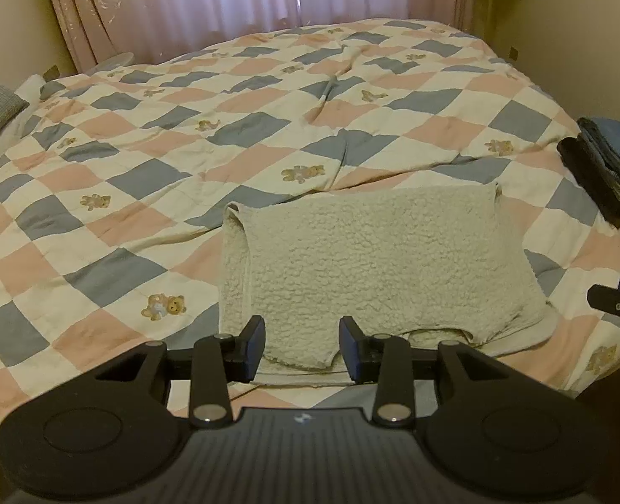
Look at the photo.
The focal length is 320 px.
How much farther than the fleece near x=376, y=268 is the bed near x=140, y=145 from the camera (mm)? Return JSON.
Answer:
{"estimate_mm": 285}
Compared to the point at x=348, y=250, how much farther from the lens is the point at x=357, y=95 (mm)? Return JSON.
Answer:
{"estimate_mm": 312}
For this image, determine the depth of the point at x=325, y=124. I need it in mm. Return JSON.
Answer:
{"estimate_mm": 690}
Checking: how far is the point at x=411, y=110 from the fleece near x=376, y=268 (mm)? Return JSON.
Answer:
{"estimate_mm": 492}
